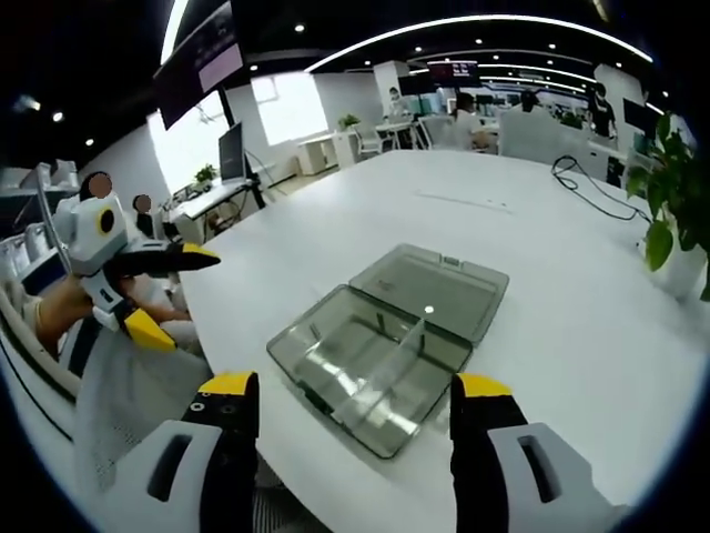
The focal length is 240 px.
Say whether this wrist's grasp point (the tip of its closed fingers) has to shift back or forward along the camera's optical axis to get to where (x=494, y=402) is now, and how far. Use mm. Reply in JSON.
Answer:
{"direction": "back", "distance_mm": 32}

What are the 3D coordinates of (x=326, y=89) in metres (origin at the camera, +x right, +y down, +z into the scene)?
(-0.682, -4.296, 4.282)

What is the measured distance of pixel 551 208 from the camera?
390mm

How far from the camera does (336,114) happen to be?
465.5 centimetres

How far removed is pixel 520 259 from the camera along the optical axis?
295mm

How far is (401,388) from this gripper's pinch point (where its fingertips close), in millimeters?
97

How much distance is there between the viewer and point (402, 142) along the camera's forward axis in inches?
129.85

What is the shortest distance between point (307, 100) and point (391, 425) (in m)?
5.773

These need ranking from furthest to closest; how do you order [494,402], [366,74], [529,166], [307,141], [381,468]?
[366,74] → [307,141] → [529,166] → [381,468] → [494,402]

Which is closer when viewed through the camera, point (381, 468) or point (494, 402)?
point (494, 402)

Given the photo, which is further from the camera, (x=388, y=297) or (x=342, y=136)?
(x=342, y=136)

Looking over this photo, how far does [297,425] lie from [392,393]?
0.318ft

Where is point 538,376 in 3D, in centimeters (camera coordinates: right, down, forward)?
(17.9, 10.3, 16.0)

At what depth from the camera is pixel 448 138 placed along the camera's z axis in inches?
69.29

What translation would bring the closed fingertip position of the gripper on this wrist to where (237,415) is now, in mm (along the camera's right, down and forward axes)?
(-65, 13, -31)

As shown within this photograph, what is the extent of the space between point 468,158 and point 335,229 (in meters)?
0.717

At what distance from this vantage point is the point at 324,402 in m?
0.160

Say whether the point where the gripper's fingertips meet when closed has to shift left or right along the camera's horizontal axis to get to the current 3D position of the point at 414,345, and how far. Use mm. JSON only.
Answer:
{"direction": "right", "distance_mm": 51}

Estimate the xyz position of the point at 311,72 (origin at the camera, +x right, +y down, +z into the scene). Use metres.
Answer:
(-1.031, -4.615, 3.919)

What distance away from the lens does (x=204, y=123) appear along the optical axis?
124.68 inches

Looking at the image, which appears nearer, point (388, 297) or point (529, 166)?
point (388, 297)

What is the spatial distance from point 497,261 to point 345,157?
12.567 feet

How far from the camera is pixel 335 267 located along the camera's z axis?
1.263ft

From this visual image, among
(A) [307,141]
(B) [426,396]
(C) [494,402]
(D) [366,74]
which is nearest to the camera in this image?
(C) [494,402]

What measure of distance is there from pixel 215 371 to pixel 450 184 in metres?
0.676

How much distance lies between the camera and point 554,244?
0.297 metres

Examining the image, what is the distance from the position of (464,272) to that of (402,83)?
3.931 meters
